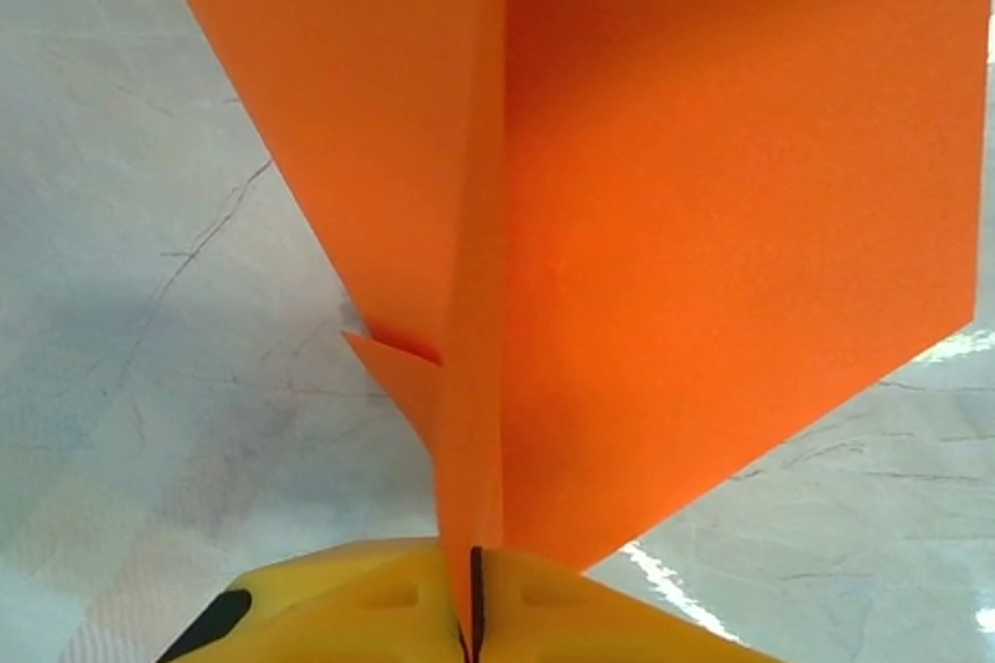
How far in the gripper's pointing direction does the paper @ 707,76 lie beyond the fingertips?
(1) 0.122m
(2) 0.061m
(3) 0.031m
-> (3)
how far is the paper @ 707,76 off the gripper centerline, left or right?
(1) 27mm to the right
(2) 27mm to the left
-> (1)
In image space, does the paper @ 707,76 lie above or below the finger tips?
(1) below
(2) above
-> (2)
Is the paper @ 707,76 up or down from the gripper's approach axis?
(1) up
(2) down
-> (1)
